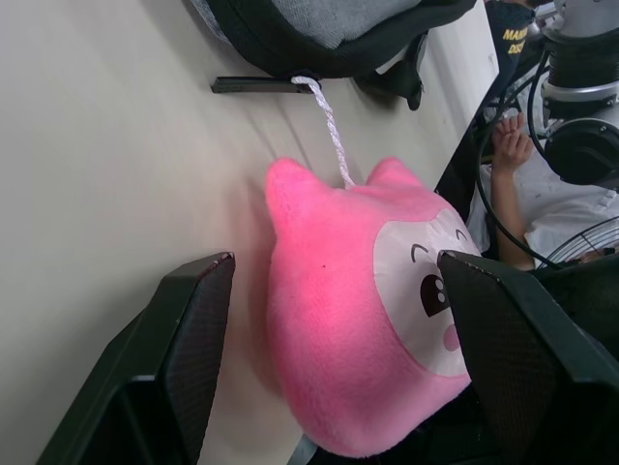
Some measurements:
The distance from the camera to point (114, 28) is 0.100 metres.
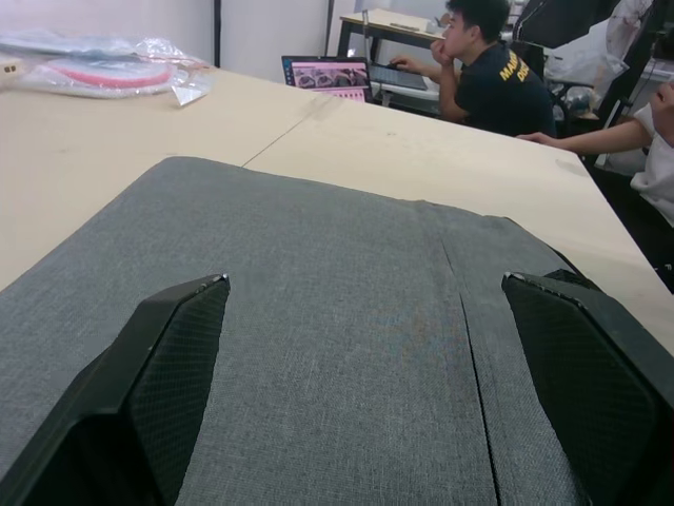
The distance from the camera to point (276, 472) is 0.132 metres.
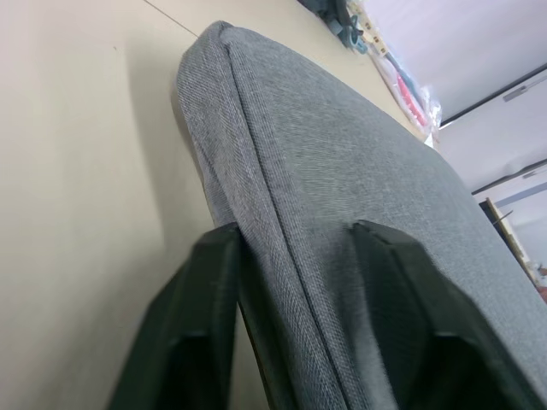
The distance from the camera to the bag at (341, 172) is 0.122 metres.
